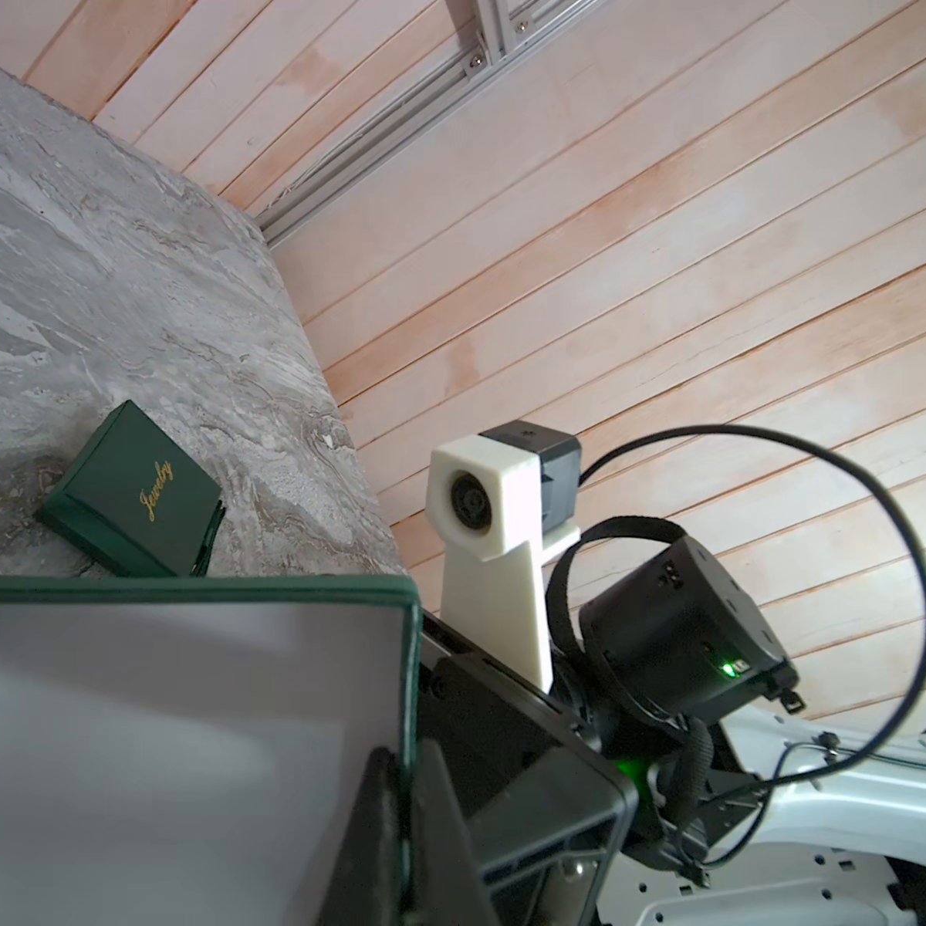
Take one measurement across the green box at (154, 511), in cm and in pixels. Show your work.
Physical size ~ 9.5 cm
Opposite edges: (78, 455), (211, 552)
Apparent size = sqrt((211 - 78)**2 + (552 - 455)**2) = 165 px
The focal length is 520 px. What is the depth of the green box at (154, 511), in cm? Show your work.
Depth = focal length * physical size / apparent size = 520 * 9.5 / 165 = 29.9 cm
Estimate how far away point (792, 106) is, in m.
0.584
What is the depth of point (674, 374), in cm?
64.7
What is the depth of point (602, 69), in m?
0.630
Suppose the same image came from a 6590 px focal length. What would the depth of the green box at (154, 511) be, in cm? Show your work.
Depth = focal length * physical size / apparent size = 6590 * 9.5 / 165 = 379.4 cm
